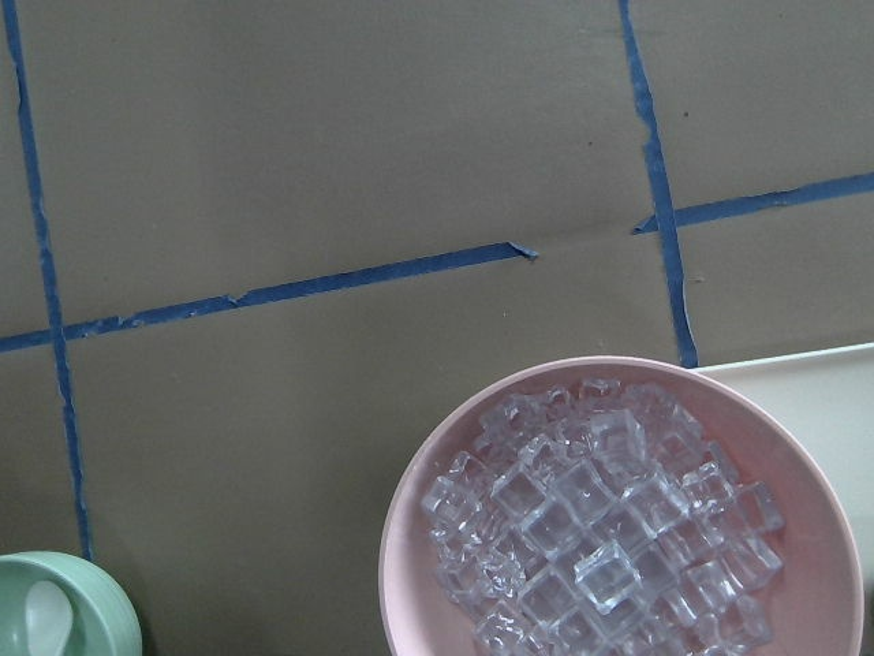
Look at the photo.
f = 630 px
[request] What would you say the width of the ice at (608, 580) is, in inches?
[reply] I'd estimate 1.1 inches.
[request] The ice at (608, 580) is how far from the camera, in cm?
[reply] The ice at (608, 580) sits about 30.4 centimetres away.
